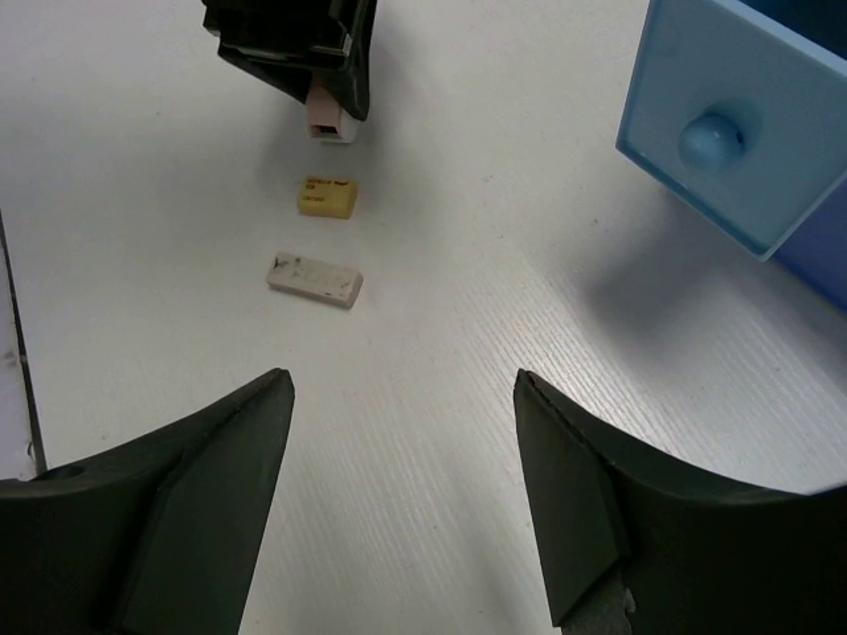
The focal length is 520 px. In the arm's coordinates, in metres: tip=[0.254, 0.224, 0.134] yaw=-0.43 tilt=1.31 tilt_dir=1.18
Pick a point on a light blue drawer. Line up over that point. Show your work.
Light blue drawer: pixel (721, 132)
Where the gripper would land: (448, 456)
Offset right in the picture ~ 0.101 m
Offset up in the picture ~ 0.075 m
Picture right, in the arm's axes = (cos(yaw), sin(yaw)) = (cos(-0.43), sin(-0.43)) = (0.909, -0.417)
Picture up, in the arm's axes = (-sin(yaw), cos(yaw)) = (0.417, 0.909)
Move = offset right * picture right + offset up * picture up = 0.101 * (0.909, -0.417) + 0.075 * (0.417, 0.909) = (0.123, 0.026) m
Target = tip + move = (0.254, 0.224) + (0.123, 0.026) = (0.377, 0.250) m
Distance to move = sqrt(0.123**2 + 0.026**2) = 0.126 m
Lined up to begin with (within 0.02 m)? 0.126 >= 0.02, so no
